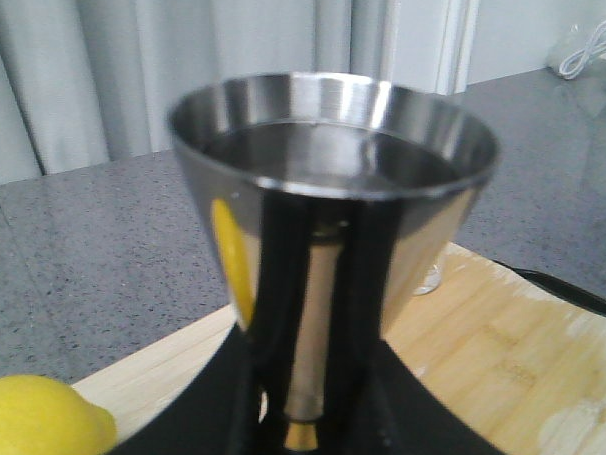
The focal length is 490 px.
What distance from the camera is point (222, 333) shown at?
11.62 inches

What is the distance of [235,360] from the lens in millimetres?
83

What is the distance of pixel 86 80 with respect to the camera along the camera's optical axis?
0.498 meters

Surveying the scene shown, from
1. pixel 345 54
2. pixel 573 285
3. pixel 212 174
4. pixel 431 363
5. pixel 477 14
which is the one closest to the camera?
pixel 212 174

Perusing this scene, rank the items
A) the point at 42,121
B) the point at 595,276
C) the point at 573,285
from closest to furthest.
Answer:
the point at 573,285 < the point at 595,276 < the point at 42,121

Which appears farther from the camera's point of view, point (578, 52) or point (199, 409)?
point (578, 52)

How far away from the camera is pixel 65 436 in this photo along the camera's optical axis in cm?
17.0

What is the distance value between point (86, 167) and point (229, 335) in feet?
1.645

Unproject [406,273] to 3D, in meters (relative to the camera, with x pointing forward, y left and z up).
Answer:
(0.067, -0.014, -0.006)

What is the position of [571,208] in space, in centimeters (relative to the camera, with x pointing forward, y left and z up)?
(48.2, -26.1, 1.9)

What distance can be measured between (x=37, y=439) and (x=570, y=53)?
3.482ft

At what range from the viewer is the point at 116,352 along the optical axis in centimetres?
30.6

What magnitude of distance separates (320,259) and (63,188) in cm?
49.5

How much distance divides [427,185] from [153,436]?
0.062 meters

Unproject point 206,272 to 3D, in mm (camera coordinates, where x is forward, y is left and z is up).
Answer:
(378, 73, -34)

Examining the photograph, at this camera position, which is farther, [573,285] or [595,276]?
[595,276]

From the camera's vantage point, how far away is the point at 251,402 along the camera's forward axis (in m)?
0.075

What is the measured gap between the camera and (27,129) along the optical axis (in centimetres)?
50.4

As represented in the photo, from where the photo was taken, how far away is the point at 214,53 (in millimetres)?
595

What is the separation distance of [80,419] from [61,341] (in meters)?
0.149

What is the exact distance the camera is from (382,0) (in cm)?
70.2

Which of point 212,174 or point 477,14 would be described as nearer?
point 212,174

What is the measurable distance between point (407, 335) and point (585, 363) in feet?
0.321
